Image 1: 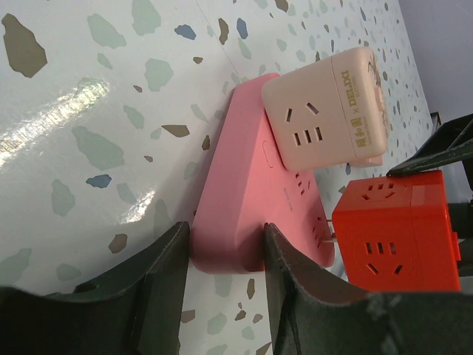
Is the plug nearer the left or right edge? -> Right
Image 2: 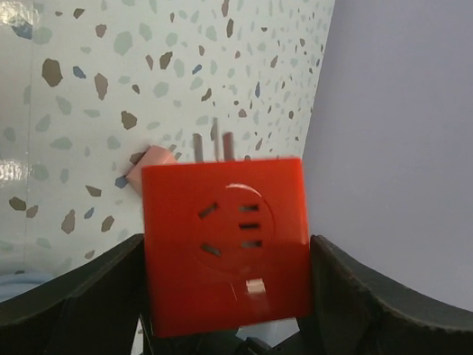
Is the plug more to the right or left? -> Left
